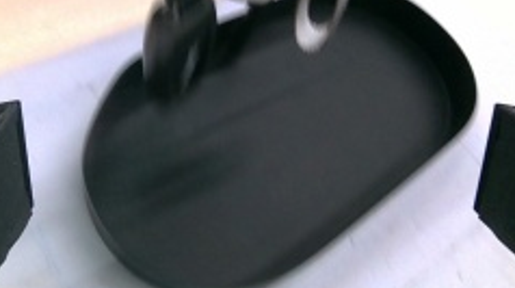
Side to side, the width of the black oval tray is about 154 millimeters.
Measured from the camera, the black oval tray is 289 millimeters away.
